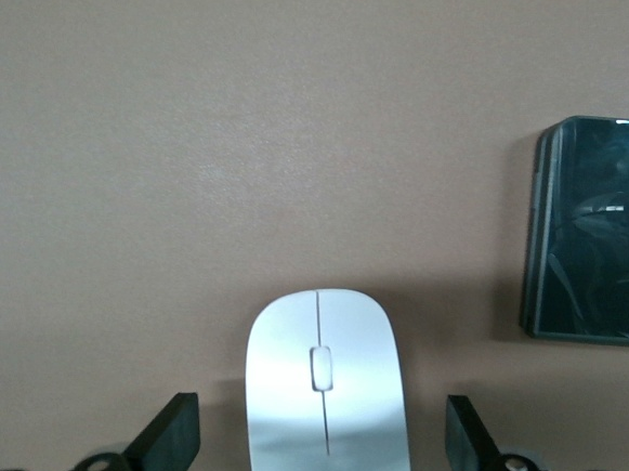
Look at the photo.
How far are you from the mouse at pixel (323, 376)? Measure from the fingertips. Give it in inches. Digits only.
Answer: 1.0
